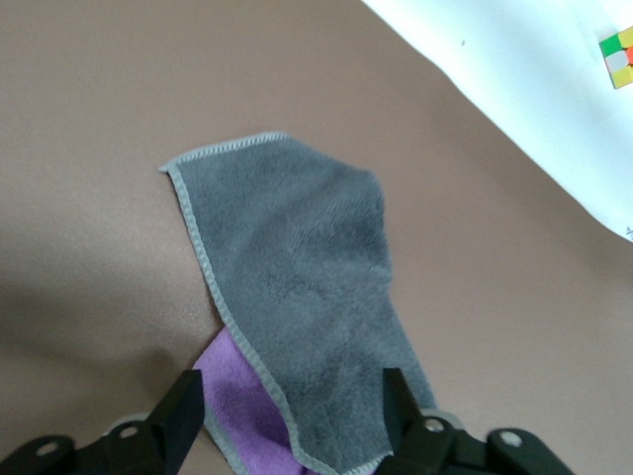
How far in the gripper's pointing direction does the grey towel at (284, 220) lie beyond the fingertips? 0.056 metres
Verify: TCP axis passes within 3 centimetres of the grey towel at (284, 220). No
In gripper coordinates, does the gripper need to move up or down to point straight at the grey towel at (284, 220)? Up
